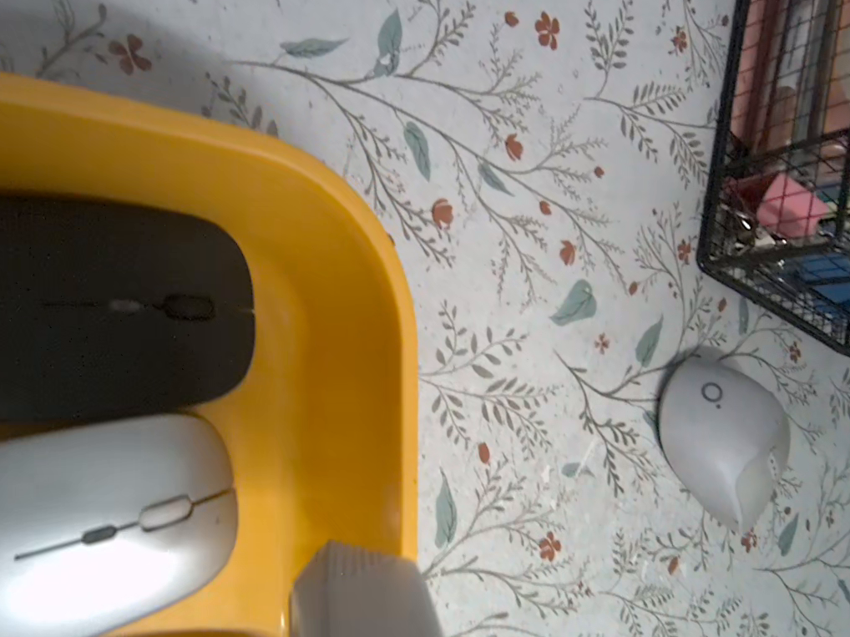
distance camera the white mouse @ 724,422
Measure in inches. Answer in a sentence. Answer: Seen from the camera, the white mouse @ 724,422 lies at a depth of 11.8 inches.
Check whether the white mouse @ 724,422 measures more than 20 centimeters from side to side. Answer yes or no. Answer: No.
